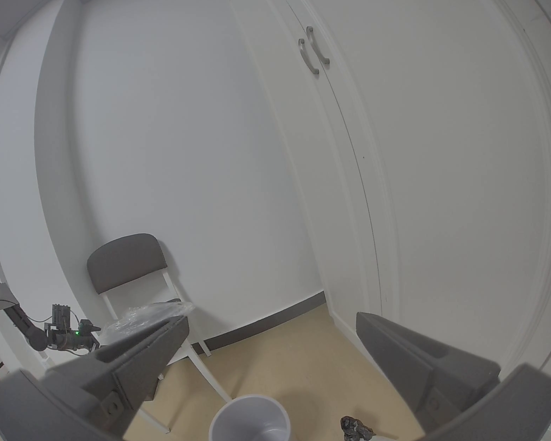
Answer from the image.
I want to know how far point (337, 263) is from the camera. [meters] About 0.610 meters.
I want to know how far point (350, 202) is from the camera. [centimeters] About 43.4 centimeters.
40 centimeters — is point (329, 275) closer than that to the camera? No.
